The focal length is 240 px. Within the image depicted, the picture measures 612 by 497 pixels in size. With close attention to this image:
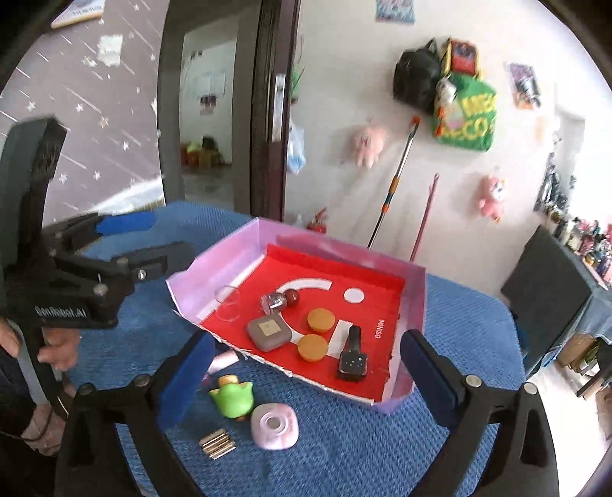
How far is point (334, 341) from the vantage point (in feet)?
0.99

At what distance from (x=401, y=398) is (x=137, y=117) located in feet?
3.21

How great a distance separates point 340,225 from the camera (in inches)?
59.22

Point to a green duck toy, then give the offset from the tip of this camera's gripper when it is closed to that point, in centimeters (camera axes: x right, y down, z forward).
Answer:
(232, 400), offset (-7.4, 9.7, 6.8)

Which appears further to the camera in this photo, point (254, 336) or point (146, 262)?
point (254, 336)

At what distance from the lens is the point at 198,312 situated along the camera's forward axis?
12.69 inches

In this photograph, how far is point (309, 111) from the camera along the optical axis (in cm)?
118.1

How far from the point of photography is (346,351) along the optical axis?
26.7cm

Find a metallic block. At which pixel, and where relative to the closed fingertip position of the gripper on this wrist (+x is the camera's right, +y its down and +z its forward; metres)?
(217, 444), offset (-0.085, 0.132, 0.033)

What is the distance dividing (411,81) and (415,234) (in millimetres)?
875

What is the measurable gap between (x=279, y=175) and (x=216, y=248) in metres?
0.54

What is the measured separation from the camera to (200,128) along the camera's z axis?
3749mm

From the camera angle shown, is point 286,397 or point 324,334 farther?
point 324,334

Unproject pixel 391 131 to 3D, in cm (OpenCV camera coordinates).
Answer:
(45.6, -72.1, 105.4)

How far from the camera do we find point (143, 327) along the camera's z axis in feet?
0.93

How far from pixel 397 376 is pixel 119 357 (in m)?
0.38

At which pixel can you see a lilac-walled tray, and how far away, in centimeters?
(417,298), 31.2 centimeters

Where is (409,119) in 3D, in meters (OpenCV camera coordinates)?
(0.542, -0.768, 0.972)

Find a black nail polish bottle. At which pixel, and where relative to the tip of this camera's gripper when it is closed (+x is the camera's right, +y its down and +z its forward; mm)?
[353, 359], offset (54, 74, 127)

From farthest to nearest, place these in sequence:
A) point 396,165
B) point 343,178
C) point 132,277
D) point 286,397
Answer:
point 343,178, point 396,165, point 286,397, point 132,277

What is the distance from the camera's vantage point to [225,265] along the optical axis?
0.38m
